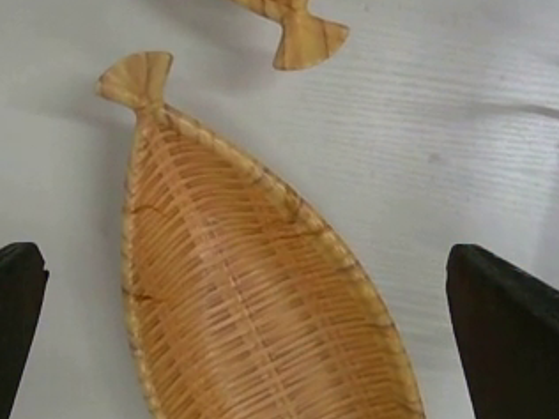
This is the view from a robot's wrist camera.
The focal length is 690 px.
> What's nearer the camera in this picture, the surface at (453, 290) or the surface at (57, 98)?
The surface at (453, 290)
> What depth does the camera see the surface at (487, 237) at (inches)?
Roughly 12.9 in
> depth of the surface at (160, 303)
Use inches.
Roughly 11.3 in
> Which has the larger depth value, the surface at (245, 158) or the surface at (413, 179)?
The surface at (413, 179)
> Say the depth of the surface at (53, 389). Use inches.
Roughly 12.3 in
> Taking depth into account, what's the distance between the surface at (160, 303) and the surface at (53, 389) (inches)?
Roughly 2.8 in
